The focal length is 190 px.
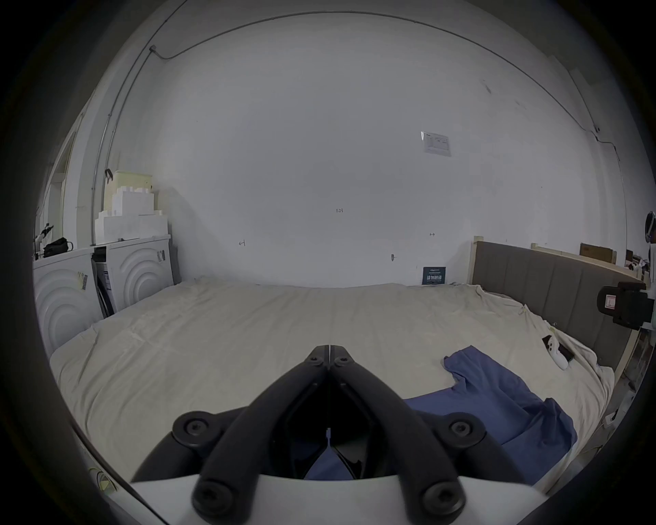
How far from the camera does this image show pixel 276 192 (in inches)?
44.57

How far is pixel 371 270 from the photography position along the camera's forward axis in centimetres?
118.7

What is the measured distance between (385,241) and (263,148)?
3.266ft

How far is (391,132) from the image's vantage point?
1.023m

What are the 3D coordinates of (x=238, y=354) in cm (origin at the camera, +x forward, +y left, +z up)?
(47.0, 25.4, -25.7)

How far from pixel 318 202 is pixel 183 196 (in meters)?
1.051

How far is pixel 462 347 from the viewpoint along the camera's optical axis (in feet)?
1.545

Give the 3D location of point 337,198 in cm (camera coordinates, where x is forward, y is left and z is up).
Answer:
(112.3, -5.2, 38.9)

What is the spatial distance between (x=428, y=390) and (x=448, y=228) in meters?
1.083

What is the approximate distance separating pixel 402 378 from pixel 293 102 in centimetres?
156.4

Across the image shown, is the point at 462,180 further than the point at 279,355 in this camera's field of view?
Yes

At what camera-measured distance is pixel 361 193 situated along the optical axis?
111.1cm

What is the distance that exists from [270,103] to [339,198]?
2.848 feet

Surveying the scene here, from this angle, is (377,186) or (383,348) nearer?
(383,348)

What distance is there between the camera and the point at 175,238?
1216 mm

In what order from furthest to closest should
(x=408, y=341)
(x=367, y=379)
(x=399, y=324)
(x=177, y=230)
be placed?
(x=177, y=230) → (x=399, y=324) → (x=408, y=341) → (x=367, y=379)

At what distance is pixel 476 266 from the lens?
1.014 metres

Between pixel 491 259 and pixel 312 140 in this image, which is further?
pixel 312 140

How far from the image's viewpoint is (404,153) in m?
1.046

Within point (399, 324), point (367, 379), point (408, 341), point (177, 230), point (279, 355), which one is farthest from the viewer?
point (177, 230)

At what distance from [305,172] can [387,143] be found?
554 millimetres

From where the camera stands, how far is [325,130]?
1.046 metres

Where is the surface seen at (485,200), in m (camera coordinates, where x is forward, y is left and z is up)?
(1.051, -1.132, 0.449)
